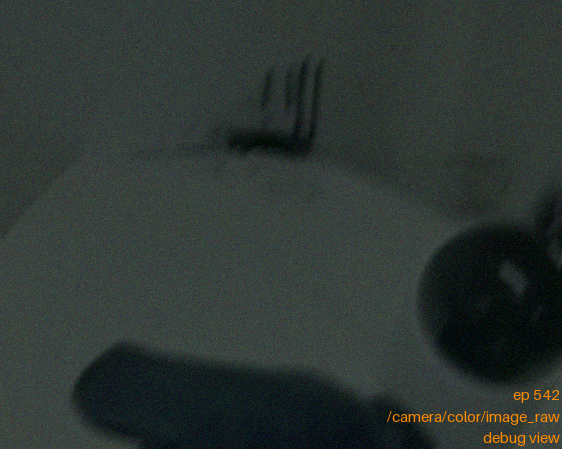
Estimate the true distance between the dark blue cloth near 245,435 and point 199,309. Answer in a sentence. The real-world distance between the dark blue cloth near 245,435 and point 199,309 is approximately 15cm.
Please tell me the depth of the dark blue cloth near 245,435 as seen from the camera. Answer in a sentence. The estimated depth of the dark blue cloth near 245,435 from the camera is 8cm.
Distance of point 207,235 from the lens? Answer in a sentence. Looking through the camera, point 207,235 is about 34cm away.
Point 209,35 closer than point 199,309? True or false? false
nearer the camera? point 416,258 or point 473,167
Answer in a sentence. When point 416,258 and point 473,167 are compared by distance to the camera, the closer is point 416,258.
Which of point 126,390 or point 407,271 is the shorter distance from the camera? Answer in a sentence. Between point 126,390 and point 407,271, the one that comes first in depth is point 126,390.
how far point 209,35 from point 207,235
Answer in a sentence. The vector from point 209,35 to point 207,235 has a length of 74cm.
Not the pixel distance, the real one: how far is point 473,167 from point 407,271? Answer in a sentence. The Euclidean distance from point 473,167 to point 407,271 measures 102cm.
